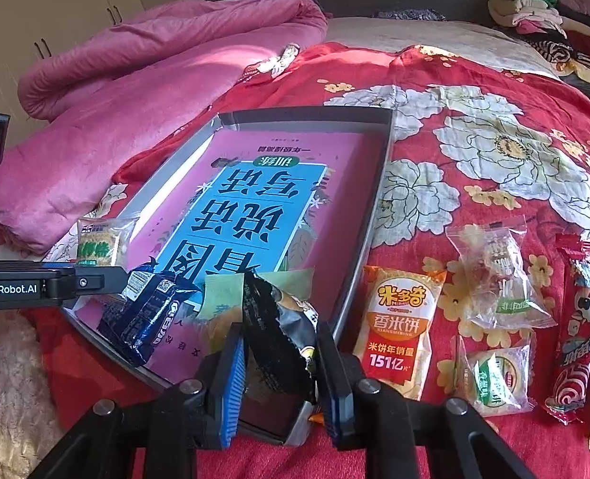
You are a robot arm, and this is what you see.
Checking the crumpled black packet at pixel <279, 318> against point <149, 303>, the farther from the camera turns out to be point <149, 303>.
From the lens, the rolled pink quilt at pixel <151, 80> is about 462 millimeters away.
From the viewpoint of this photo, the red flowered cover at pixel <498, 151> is 237 millimeters away.
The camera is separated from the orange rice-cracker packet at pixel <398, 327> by 131 millimeters.
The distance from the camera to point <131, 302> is 177 millimeters.
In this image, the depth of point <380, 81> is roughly 419 millimeters.
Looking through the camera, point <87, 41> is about 498 millimeters away.
